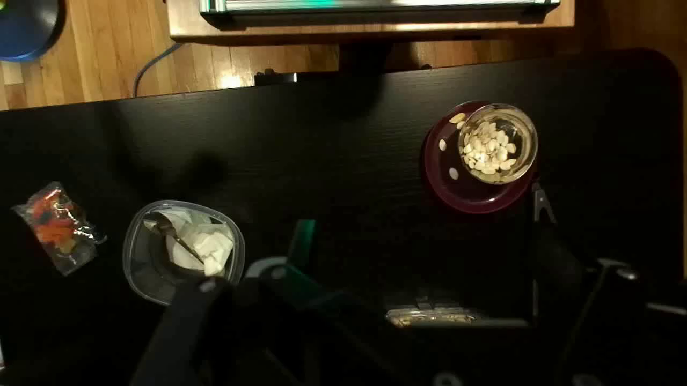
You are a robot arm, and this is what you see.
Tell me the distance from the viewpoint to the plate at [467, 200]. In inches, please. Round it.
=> about 26 inches
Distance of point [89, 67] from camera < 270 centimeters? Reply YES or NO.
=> YES
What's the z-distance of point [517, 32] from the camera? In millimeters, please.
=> about 618 millimeters
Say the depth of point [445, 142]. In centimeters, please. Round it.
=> about 64 centimeters
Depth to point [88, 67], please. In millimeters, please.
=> about 1273 millimeters
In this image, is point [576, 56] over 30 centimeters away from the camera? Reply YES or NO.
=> YES
